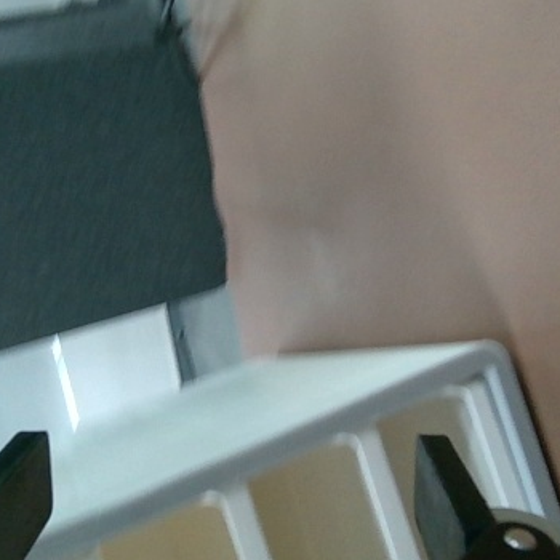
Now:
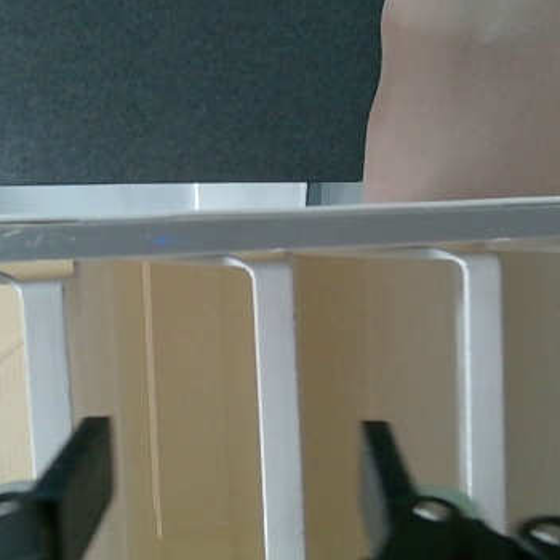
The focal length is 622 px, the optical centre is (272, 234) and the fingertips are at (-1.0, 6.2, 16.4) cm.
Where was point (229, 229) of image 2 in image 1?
[205, 476]
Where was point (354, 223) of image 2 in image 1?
[283, 440]
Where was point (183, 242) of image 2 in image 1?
[173, 497]
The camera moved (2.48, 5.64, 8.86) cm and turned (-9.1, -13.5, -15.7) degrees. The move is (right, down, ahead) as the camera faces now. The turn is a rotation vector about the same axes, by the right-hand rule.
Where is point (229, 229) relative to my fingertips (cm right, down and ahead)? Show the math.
Same point in image 1: (205, 476)
Lens distortion: small
Without the rotation = (205, 476) rotated by (9.1, 13.5, 15.7) degrees = (304, 361)
Disparity in y = 361 − 229 = 132 px
Pixels from centre = 361 − 234 = 127 px
Depth = (focal length × move down − pixels from centre × move ahead) / disparity = (622 × 5.64 − 127 × 8.86) / 132 = (3508.08 − 1125.22) / 132 = 2382.86 / 132 = 18.1 cm
Right of the camera = (x − centre x) × depth / focal length = (229 − 272) × 18.1 / 622 = -1.3 cm
Down from the camera = (y − centre y) × depth / focal length = (229 − 234) × 18.1 / 622 = -0.1 cm
From the fingertips = (right, down, depth) − fingertips = (-1.3, -0.1, 18.1) − (-1.0, 6.2, 16.4) = (-0.3, -6.3, 1.7) cm
If I closed now, would that point be between the fingertips? no
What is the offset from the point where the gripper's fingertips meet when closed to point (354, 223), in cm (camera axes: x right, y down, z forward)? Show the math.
Same point in image 1: (283, 440)
Lens distortion: small
Without the rotation = (283, 440) rotated by (9.1, 13.5, 15.7) degrees = (385, 354)
Disparity in y = 354 − 223 = 131 px
Pixels from centre = 354 − 234 = 120 px
Depth = (focal length × move down − pixels from centre × move ahead) / disparity = (622 × 5.64 − 120 × 8.86) / 131 = (3508.08 − 1063.2) / 131 = 2444.88 / 131 = 18.7 cm
Right of the camera = (x − centre x) × depth / focal length = (354 − 272) × 18.7 / 622 = 2.5 cm
Down from the camera = (y − centre y) × depth / focal length = (223 − 234) × 18.7 / 622 = -0.3 cm
From the fingertips = (right, down, depth) − fingertips = (2.5, -0.3, 18.7) − (-1.0, 6.2, 16.4) = (3.5, -6.5, 2.3) cm
If I closed now, would that point be between the fingertips? no
